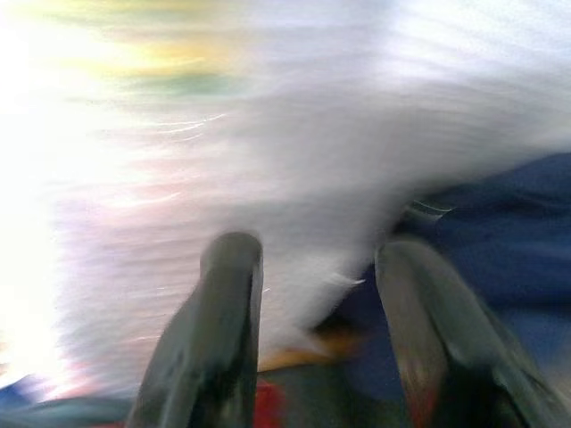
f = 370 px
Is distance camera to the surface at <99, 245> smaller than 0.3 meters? Yes
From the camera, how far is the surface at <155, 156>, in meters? 0.105 meters
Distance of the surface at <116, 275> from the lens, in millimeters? 136 millimeters
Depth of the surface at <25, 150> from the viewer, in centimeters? 9.2 centimeters
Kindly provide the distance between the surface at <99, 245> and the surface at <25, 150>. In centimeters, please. 4.1 centimeters
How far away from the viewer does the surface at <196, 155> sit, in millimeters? 110 millimeters
